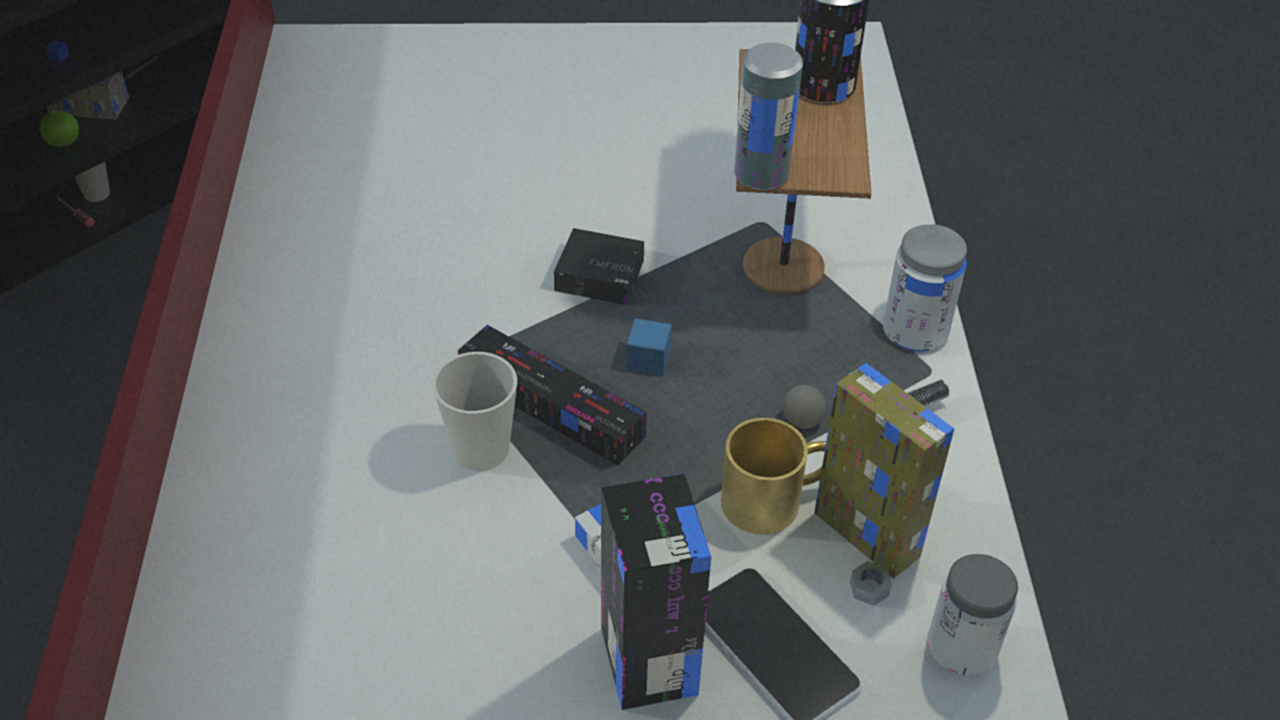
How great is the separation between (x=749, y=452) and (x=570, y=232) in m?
0.40

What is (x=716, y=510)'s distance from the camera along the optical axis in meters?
1.37

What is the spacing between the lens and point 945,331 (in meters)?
1.50

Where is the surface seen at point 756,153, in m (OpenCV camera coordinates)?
(0.107, -0.190, 1.339)

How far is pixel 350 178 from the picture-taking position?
1695mm

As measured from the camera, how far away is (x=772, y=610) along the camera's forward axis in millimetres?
1281

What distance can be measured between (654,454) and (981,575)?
13.89 inches

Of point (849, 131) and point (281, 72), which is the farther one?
point (281, 72)

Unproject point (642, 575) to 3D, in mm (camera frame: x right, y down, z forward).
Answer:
(2, 160, 1085)

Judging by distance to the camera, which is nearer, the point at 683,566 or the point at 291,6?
the point at 683,566

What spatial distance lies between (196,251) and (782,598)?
0.70m

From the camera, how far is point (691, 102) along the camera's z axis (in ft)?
5.94

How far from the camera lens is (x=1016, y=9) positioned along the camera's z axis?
3.25 m

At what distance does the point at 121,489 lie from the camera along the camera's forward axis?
1256mm

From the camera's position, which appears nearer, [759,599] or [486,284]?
[759,599]

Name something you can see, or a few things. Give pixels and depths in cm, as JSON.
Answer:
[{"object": "jar", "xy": [972, 614], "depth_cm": 118.5}, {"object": "box", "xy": [881, 468], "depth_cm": 124.7}]

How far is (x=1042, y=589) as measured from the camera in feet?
7.11

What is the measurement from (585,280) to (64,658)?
652mm
